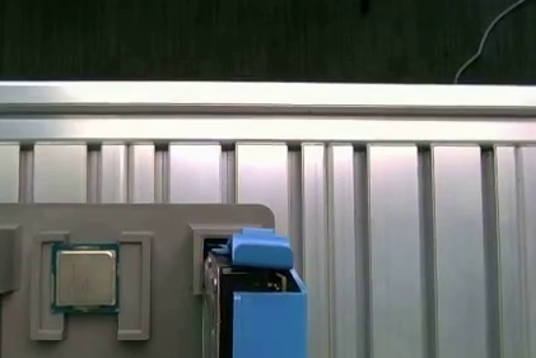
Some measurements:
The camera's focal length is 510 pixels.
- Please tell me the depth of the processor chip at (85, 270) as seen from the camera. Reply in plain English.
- Roughly 27.2 centimetres.
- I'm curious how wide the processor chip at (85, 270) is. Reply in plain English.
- About 3.4 centimetres.
